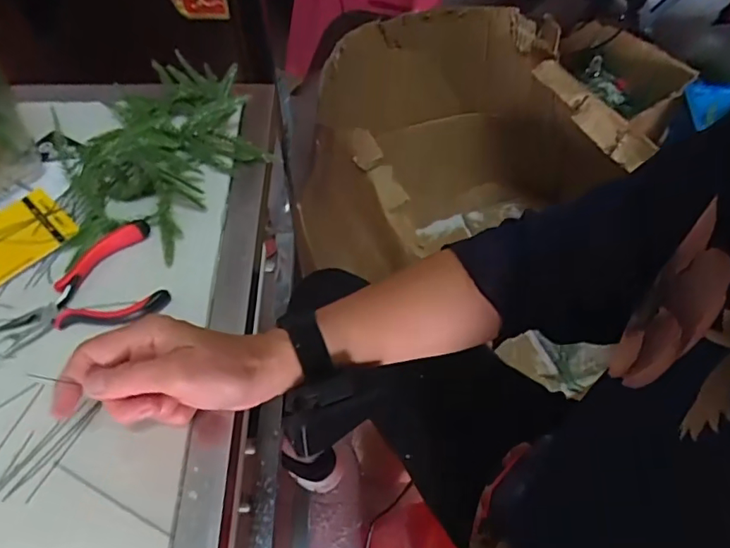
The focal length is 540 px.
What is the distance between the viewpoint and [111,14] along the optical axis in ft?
3.013

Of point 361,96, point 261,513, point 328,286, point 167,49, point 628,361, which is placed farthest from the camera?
point 361,96

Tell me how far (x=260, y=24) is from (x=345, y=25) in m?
0.516

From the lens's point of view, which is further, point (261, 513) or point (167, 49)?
point (167, 49)

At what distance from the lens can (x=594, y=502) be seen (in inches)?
12.67

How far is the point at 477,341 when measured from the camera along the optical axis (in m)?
0.409

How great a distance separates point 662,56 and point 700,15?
0.222 metres

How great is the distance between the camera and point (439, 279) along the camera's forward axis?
385 millimetres

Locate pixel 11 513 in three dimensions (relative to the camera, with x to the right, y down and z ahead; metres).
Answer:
(-0.227, 0.154, 0.337)

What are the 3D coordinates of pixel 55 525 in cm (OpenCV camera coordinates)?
(-19.7, 16.0, 33.4)

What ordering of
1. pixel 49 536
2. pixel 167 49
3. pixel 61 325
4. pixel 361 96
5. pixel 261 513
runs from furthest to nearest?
pixel 361 96 → pixel 167 49 → pixel 261 513 → pixel 61 325 → pixel 49 536

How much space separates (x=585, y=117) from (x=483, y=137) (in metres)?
0.320

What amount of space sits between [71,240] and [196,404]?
0.217 metres

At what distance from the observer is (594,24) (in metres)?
1.316

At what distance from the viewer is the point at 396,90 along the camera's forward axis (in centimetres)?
119.4

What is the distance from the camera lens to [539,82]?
113.1 centimetres

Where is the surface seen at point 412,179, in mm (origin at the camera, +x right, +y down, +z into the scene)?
(129, -259, 1498)

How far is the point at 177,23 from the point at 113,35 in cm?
11.6

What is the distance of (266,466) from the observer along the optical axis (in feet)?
1.854

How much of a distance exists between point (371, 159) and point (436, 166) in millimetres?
567

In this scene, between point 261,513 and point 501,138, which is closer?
point 261,513

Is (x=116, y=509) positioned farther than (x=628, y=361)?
Yes

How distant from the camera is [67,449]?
14.07 inches
